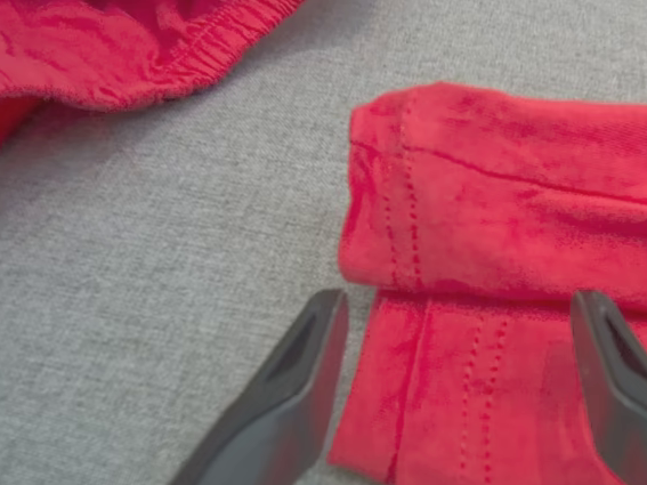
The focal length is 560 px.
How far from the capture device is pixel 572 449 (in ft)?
0.32

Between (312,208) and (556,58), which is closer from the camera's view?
(312,208)

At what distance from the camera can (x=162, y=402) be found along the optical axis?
0.12 metres

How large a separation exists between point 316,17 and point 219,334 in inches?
5.04

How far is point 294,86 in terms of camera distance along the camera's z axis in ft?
0.59

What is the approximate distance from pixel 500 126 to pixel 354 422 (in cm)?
6.4

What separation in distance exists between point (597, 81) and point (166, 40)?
140mm

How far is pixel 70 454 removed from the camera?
0.386 ft

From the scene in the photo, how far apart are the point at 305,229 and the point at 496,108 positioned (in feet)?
0.20

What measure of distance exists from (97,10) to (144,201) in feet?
0.25

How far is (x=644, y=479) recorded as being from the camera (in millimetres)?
66

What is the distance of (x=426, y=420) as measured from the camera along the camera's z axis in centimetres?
10.4

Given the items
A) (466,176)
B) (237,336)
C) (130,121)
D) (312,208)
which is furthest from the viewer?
(130,121)

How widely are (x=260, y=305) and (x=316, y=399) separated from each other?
52mm

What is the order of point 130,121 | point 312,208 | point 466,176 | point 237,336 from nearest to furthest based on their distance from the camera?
1. point 466,176
2. point 237,336
3. point 312,208
4. point 130,121

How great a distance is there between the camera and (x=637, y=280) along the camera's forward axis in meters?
0.10

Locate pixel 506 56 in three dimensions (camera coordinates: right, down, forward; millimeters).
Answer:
(63, -65, 188)

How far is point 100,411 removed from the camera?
12.2 cm

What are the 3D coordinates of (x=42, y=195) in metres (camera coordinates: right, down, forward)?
(-0.070, -0.012, 0.158)

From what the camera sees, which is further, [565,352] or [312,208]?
[312,208]

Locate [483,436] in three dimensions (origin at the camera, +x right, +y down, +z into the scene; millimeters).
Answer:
(30, 38, 102)

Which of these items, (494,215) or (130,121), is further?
(130,121)

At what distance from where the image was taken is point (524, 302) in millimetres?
110
